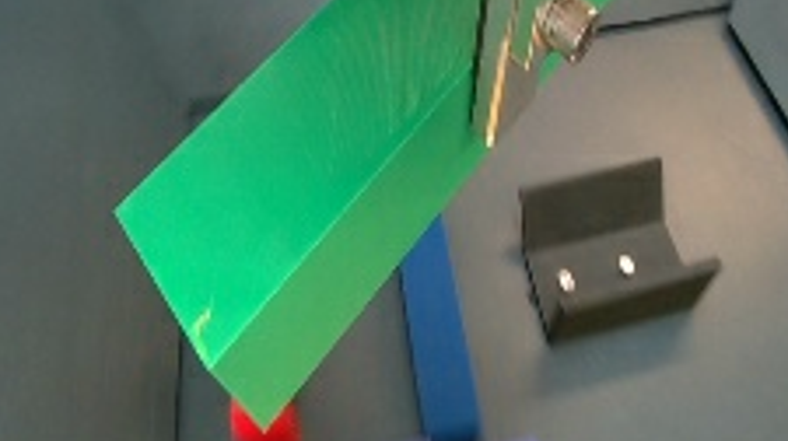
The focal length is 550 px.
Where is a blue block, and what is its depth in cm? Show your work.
Location: (439, 355)
Opposite edges: (412, 340), (464, 332)
Size in pixels = √((464 − 412)² + (340 − 332)²) = 53 px
Real size ≈ 3.6 cm
Distance from the camera = focal length × real size / size in pixels = 550 × 3.6 / 53 = 37.4 cm
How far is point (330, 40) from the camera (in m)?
0.141
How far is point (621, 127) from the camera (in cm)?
50.5
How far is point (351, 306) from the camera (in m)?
0.142
